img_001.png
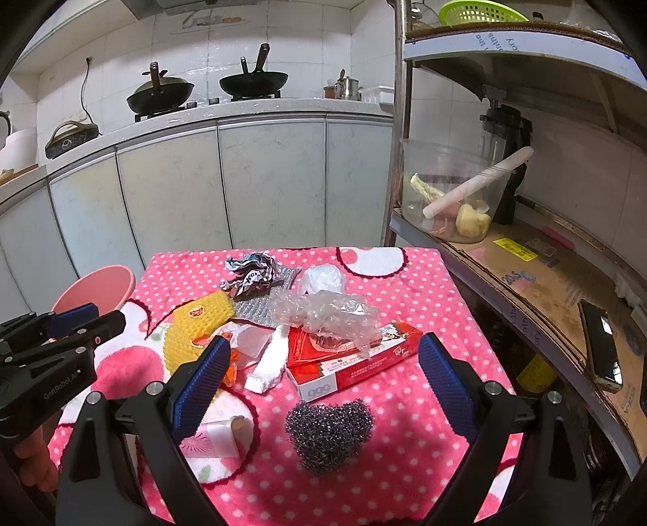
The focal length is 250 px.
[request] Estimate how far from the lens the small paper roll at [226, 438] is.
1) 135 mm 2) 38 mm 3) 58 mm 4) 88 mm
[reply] 1
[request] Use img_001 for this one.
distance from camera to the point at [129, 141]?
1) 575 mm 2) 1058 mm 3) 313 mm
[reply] 1
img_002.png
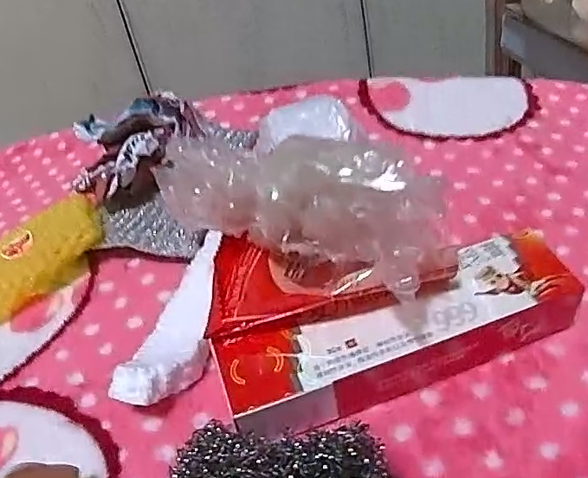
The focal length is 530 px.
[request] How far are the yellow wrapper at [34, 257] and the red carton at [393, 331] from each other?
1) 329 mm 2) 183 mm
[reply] 2
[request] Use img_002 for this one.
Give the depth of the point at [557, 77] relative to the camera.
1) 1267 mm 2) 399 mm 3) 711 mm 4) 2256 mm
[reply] 2
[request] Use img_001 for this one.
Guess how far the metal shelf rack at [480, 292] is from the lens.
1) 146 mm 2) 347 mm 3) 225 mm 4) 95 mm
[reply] 2
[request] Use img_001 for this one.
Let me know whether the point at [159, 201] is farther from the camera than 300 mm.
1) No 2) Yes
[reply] 2
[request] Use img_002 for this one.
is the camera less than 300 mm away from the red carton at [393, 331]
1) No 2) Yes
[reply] 2
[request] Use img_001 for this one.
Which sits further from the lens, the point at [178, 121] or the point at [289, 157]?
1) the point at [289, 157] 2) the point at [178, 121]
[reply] 1
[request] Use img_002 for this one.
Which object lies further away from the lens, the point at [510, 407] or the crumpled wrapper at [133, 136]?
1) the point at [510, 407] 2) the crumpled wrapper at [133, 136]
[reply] 2
